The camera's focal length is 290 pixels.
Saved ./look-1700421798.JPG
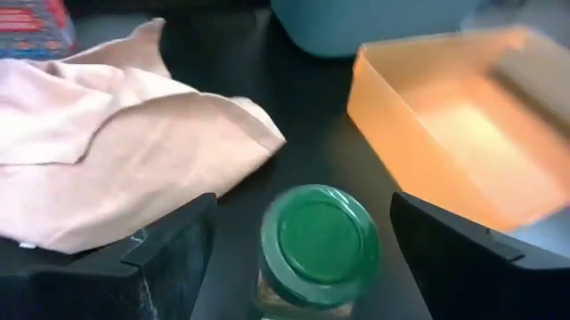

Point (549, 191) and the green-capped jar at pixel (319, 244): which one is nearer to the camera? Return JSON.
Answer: {"answer": "green-capped jar at pixel (319, 244)"}
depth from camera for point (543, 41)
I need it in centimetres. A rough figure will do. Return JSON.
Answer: {"answer_cm": 33}
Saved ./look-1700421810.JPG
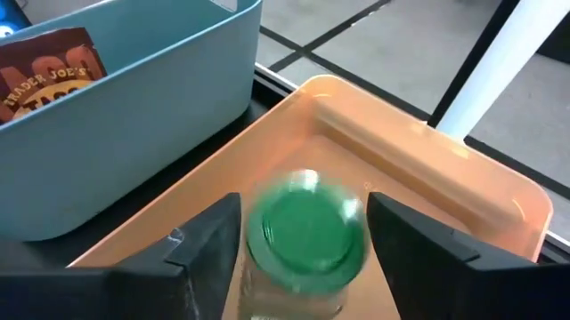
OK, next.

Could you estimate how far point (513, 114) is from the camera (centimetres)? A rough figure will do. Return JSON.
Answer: {"answer_cm": 156}
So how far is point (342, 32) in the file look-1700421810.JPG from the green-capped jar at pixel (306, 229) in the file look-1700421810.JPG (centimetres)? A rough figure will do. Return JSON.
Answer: {"answer_cm": 227}
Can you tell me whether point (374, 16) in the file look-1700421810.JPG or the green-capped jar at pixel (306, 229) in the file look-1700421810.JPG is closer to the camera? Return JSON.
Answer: {"answer": "green-capped jar at pixel (306, 229) in the file look-1700421810.JPG"}
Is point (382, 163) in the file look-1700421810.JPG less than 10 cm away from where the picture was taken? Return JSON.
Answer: {"answer": false}
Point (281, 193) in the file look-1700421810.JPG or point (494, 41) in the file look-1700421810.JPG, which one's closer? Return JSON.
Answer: {"answer": "point (281, 193) in the file look-1700421810.JPG"}
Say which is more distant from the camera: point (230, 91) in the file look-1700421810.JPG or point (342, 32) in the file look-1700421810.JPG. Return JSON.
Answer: {"answer": "point (342, 32) in the file look-1700421810.JPG"}
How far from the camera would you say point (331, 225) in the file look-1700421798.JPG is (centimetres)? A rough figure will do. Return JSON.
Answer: {"answer_cm": 11}
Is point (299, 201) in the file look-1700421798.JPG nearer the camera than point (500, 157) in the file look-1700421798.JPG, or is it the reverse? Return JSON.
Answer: {"answer": "point (299, 201) in the file look-1700421798.JPG"}
